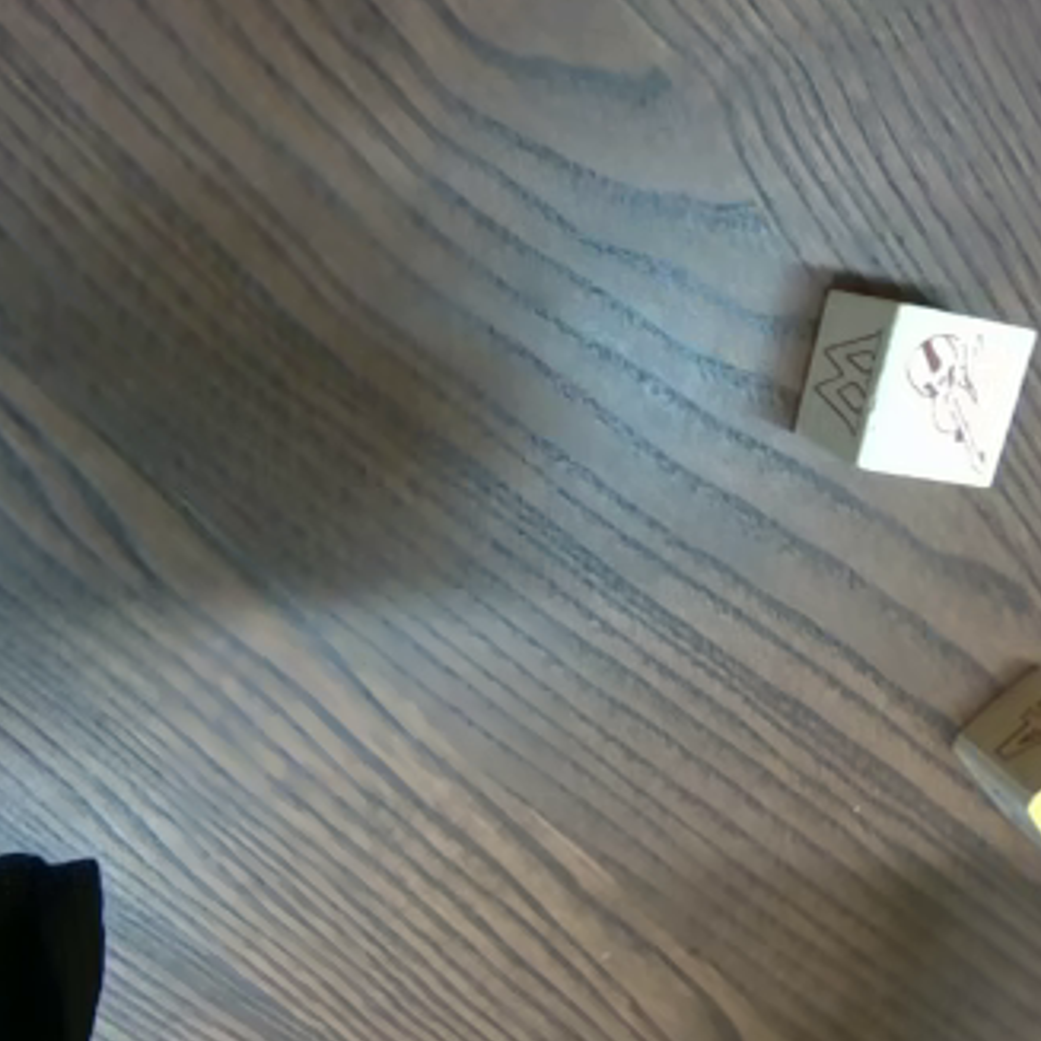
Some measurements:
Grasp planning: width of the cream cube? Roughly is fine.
To grasp the cream cube, the gripper must open about 4 cm.
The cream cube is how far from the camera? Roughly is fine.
As far as I can tell, the cream cube is 19 cm from the camera.
